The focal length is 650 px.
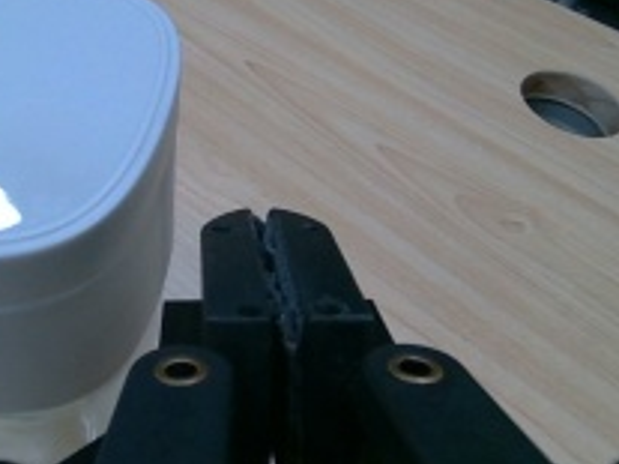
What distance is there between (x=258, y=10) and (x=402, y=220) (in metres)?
0.148

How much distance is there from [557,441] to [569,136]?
15.5cm

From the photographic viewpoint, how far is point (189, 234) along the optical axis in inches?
9.23

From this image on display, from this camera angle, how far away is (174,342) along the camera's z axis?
84 millimetres

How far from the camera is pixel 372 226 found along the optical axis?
0.256 metres

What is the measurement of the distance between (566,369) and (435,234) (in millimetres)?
64

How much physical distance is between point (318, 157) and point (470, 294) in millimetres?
81

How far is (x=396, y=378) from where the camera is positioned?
7.1cm

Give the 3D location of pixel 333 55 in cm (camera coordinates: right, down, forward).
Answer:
(1.1, -8.7, 32.4)

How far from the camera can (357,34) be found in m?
0.339

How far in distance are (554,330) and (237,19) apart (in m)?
0.206

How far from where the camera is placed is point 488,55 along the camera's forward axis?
349 mm

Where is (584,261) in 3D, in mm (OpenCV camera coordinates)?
(103, 11, 267)

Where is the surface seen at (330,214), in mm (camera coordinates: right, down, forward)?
(7, -7, 256)

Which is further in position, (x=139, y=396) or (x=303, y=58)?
(x=303, y=58)

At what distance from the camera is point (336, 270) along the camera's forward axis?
9.0 cm

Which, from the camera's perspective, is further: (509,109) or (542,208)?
(509,109)

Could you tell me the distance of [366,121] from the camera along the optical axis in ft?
0.970

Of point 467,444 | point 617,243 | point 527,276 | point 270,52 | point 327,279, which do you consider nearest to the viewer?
point 467,444

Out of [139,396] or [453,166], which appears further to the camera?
[453,166]

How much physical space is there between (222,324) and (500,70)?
0.981 feet

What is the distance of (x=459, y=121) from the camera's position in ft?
1.012

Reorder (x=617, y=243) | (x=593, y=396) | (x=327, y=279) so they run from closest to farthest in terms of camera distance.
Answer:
(x=327, y=279) → (x=593, y=396) → (x=617, y=243)
